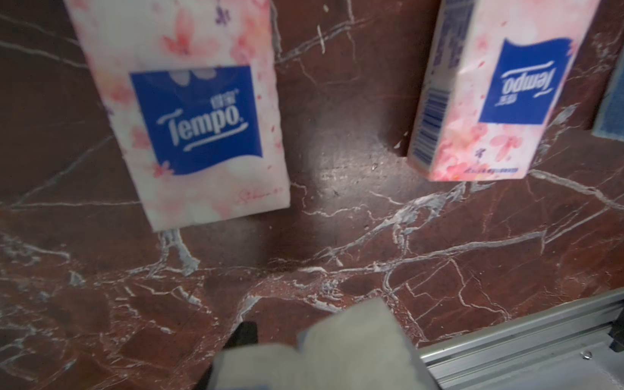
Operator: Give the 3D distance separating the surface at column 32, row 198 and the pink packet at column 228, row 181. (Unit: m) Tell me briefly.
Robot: Looks like 0.087 m.
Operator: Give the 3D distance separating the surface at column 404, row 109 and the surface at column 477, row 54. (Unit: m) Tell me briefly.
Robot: Looks like 0.036 m.
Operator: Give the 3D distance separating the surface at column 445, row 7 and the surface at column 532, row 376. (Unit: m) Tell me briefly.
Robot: Looks like 0.346 m.
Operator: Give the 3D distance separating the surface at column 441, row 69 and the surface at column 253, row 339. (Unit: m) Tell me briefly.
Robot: Looks like 0.119 m.
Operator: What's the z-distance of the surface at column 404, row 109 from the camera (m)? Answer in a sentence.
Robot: The surface at column 404, row 109 sits about 0.121 m away.
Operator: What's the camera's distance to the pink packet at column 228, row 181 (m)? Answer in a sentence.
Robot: Its depth is about 0.089 m.
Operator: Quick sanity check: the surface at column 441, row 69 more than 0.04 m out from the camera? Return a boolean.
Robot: true
